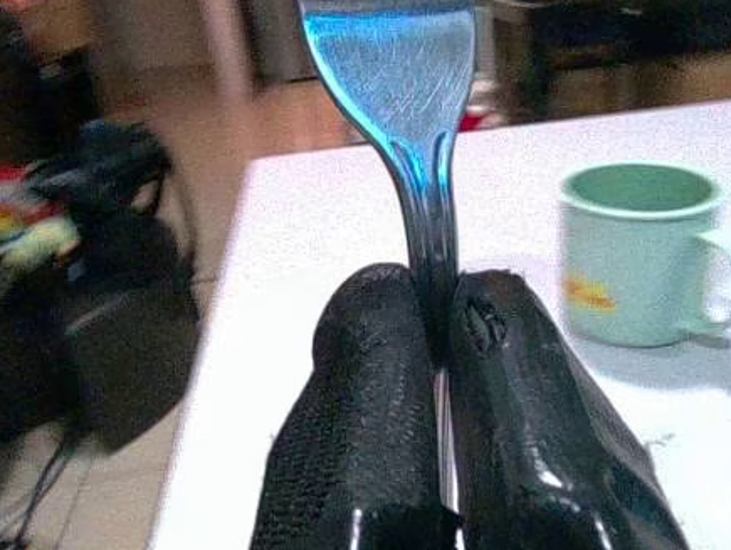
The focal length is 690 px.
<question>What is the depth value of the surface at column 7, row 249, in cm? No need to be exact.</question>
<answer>Approx. 112 cm</answer>
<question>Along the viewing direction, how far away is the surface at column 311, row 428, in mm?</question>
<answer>Approx. 68 mm</answer>
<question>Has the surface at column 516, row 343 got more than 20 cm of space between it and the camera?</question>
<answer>No</answer>
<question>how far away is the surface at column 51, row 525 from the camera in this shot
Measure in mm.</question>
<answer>Approx. 1076 mm</answer>
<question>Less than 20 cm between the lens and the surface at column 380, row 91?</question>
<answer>Yes</answer>
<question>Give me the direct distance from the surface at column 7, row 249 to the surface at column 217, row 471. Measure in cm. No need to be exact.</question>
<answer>Approx. 95 cm</answer>
